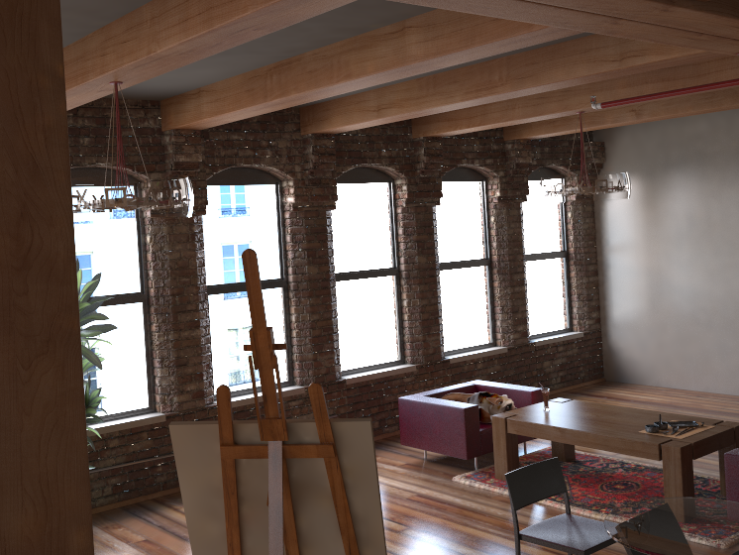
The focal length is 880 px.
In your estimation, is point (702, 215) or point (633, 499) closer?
point (633, 499)

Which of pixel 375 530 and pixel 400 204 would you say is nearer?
pixel 375 530

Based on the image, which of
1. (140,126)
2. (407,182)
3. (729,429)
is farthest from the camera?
(407,182)

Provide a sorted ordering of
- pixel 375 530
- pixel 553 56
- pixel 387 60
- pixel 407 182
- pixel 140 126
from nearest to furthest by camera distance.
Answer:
pixel 375 530 < pixel 387 60 < pixel 553 56 < pixel 140 126 < pixel 407 182

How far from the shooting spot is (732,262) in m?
10.1

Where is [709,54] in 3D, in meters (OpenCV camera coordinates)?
(2.08, -1.37, 5.31)

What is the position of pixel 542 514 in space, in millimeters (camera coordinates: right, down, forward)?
(1274, 1745, 6555)

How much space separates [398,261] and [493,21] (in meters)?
5.13

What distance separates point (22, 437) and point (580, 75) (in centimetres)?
473

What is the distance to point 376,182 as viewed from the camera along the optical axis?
30.8 ft

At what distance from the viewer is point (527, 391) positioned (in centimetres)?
817

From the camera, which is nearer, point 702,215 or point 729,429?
point 729,429

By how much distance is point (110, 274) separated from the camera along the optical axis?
7.51 meters

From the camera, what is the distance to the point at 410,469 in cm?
798

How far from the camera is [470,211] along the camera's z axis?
406 inches

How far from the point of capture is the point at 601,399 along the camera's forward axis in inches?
411

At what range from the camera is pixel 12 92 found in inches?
84.5

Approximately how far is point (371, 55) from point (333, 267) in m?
3.75

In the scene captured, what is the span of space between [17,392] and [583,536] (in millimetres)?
2810

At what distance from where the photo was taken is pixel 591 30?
4227mm

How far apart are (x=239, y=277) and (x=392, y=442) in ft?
7.63

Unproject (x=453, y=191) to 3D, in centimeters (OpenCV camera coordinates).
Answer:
(97, -99, 1012)

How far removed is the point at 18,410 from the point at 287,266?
6451 millimetres
